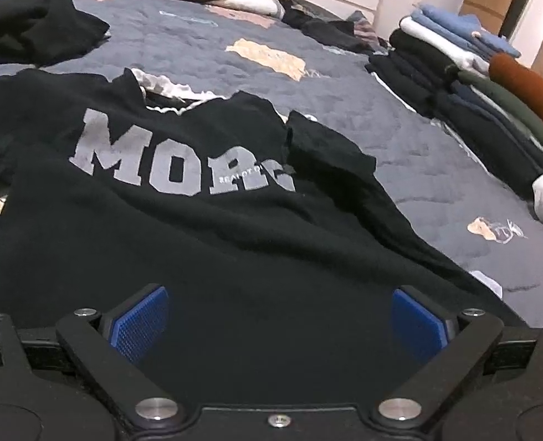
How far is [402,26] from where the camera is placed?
106.2 centimetres

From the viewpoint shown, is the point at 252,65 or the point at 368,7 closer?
the point at 252,65

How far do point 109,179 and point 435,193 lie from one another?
1.496 ft

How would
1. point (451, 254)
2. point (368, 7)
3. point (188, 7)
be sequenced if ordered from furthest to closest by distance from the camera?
point (368, 7) → point (188, 7) → point (451, 254)

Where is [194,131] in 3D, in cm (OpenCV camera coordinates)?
(-9.5, -10.9, 49.8)

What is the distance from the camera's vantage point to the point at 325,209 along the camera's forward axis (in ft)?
1.438

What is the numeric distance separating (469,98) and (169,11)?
2.878 feet

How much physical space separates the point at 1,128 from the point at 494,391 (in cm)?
43.7

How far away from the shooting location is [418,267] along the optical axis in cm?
37.8

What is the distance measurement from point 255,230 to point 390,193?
26.0 centimetres

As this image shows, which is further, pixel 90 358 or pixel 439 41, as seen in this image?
pixel 439 41

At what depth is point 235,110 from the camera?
525 millimetres

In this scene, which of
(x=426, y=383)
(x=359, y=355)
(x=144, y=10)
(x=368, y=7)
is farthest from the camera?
(x=368, y=7)

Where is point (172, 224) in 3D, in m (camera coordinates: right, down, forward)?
(-0.086, 0.004, 0.354)

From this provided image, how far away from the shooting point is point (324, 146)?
463 mm

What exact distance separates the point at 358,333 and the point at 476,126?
26.78 inches

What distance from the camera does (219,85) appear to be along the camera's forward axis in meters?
0.690

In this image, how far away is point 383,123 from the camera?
30.31 inches

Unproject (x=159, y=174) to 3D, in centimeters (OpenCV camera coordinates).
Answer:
(-11.5, -4.6, 41.4)

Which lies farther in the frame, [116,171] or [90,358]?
[116,171]

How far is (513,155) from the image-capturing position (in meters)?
0.709

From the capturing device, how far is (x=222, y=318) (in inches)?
11.14

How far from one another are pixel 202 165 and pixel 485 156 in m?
0.621
